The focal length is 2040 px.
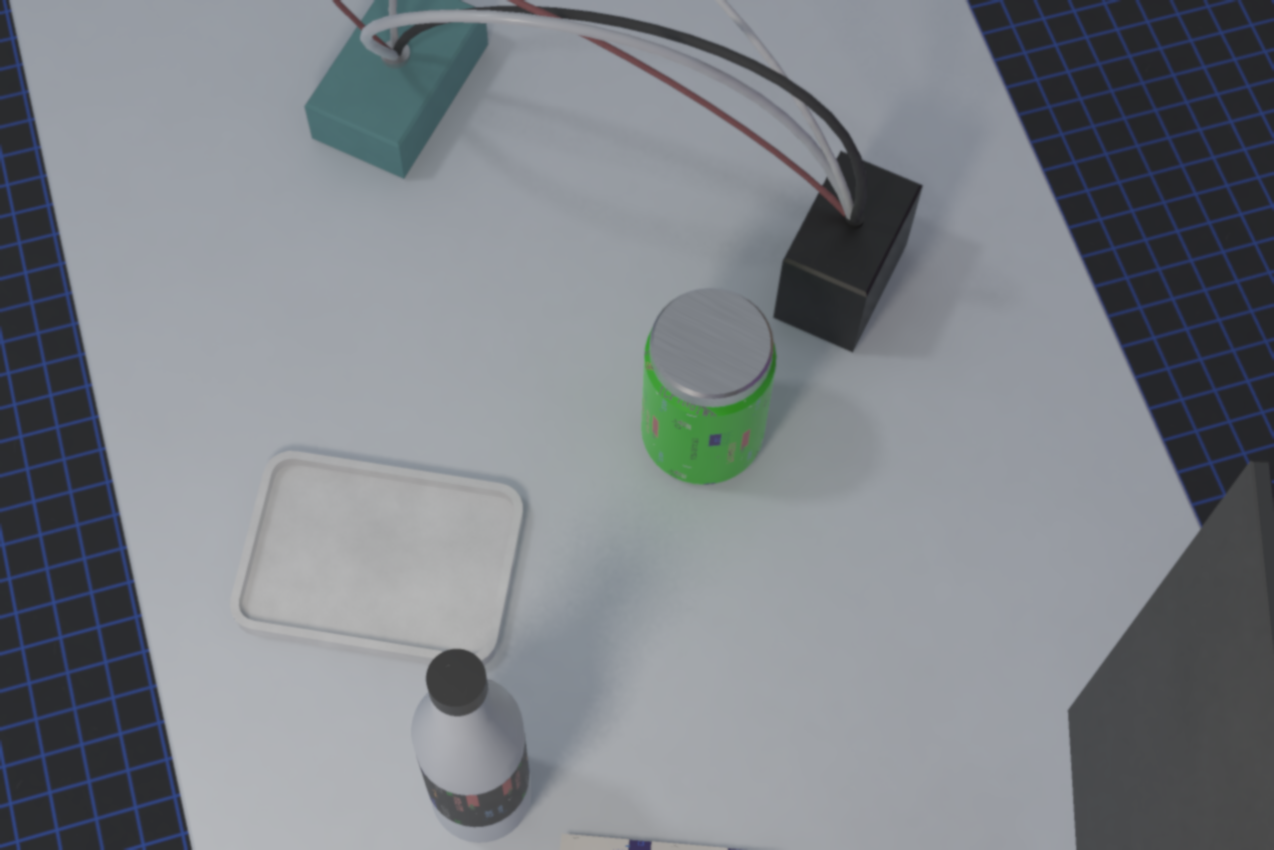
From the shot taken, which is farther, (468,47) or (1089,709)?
(468,47)

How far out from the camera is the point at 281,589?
1264 mm

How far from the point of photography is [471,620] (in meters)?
1.258

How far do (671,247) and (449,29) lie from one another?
21.3 cm

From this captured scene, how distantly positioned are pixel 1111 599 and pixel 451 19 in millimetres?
538

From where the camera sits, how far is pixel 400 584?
1.267m

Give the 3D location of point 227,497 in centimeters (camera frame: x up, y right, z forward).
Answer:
(-4.6, -25.9, 129.2)

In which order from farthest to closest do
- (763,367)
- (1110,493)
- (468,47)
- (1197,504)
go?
1. (1197,504)
2. (468,47)
3. (1110,493)
4. (763,367)

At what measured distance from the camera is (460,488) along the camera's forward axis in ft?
4.229

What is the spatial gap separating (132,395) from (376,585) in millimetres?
210

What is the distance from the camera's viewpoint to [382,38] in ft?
4.540

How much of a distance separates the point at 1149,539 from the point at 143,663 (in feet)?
3.873

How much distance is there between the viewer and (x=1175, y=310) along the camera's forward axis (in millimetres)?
2297

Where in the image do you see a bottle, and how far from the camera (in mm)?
(471, 749), 1057 mm

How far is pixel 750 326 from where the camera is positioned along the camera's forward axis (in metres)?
1.202

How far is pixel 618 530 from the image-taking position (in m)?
1.287

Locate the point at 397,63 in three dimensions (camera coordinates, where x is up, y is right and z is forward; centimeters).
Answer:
(24.3, -16.1, 137.0)

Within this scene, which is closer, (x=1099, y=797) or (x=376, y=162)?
(x=1099, y=797)
